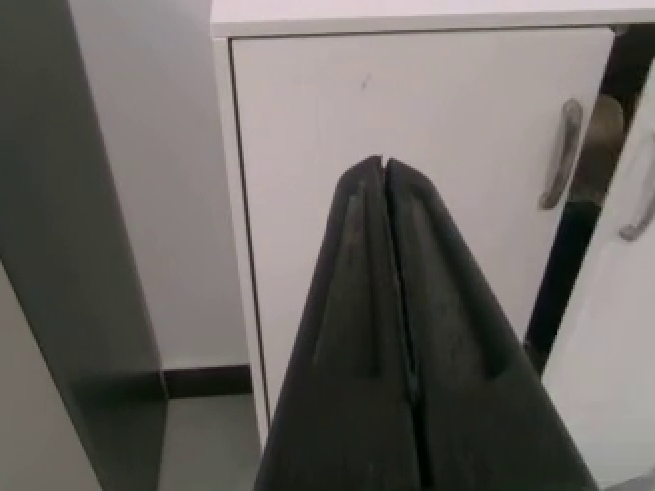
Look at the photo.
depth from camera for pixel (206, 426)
Maybe 103.1 centimeters.

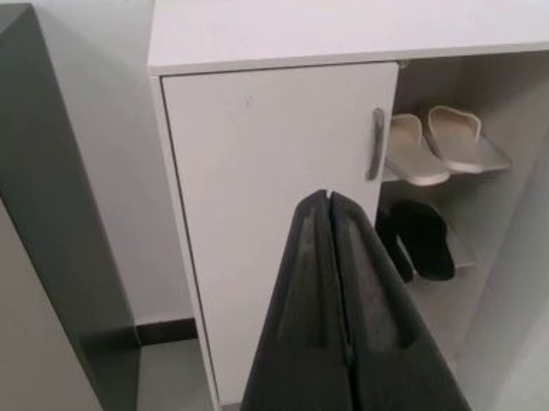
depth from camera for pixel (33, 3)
Maybe 63.3 centimeters.

